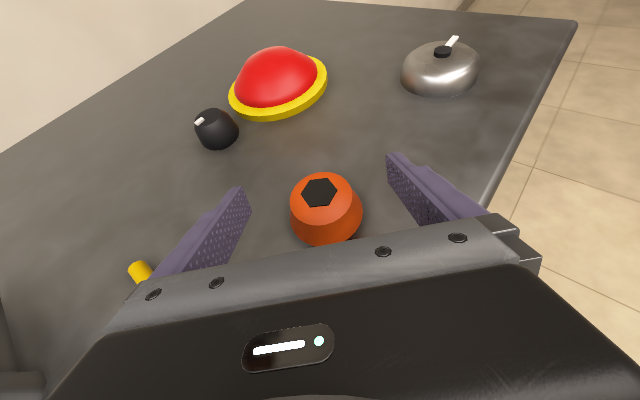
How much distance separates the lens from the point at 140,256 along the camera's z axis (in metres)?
0.249

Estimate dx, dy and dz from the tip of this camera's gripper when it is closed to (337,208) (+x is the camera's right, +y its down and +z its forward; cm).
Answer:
(1.8, 1.9, 1.1)

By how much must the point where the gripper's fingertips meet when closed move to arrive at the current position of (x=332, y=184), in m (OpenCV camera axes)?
(0.014, -0.001, 0.019)

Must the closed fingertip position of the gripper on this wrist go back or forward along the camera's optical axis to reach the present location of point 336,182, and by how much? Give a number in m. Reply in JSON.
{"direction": "forward", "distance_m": 0.022}

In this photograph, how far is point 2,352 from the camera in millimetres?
210

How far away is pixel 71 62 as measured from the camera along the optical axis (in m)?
0.479

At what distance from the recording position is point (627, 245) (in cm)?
95.2

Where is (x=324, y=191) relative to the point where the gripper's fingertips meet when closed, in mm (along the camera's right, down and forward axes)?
(7, 5, 17)

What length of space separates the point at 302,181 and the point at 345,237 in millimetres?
64

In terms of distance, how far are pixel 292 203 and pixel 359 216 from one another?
62 millimetres

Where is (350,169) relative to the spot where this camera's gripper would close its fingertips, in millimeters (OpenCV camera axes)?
(37, -21, 76)

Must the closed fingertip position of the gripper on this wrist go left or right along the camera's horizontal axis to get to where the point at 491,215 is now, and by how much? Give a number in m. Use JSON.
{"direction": "right", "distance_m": 0.065}

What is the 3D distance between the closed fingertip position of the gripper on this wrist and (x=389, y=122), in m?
0.158

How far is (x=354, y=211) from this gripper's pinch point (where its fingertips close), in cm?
4.7

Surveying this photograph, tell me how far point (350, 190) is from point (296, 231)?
62mm

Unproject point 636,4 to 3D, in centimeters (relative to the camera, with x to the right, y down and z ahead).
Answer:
(232.5, -143.6, 175.2)

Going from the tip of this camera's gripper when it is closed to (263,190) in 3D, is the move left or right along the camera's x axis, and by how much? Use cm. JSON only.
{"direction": "left", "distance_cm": 6.0}

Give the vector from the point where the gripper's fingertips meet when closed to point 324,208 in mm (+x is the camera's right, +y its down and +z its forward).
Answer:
(7, 19, 10)

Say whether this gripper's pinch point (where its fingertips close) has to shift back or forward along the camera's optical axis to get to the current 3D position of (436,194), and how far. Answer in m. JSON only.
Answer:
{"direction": "back", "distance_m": 0.077}

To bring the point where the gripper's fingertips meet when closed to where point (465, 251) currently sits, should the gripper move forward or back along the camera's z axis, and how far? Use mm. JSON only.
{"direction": "back", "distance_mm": 124}
